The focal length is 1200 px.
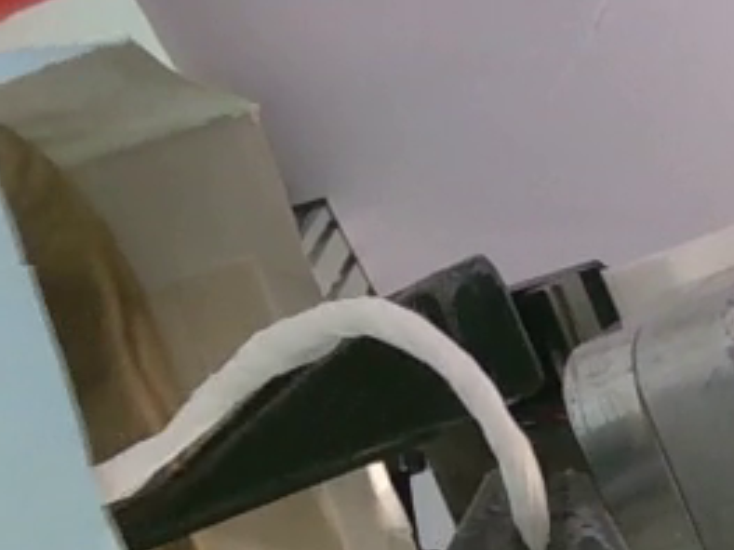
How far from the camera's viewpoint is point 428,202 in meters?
0.839

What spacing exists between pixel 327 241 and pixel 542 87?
187mm

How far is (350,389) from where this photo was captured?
0.196m

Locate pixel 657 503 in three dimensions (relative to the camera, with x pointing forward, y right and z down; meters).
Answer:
(0.126, 0.031, 0.025)

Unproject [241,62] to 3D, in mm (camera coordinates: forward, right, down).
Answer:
(820, -79, -138)

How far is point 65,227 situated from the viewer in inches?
10.68

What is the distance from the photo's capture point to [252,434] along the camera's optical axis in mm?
211

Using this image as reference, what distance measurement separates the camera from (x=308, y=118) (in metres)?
0.828

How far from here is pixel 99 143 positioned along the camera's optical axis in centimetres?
26.8

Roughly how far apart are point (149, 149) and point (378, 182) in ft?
1.885

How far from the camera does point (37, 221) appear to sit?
0.269 meters

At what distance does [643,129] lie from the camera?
0.763 metres

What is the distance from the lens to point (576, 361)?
0.135m

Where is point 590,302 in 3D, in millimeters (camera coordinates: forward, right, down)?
(179, 34, 4)
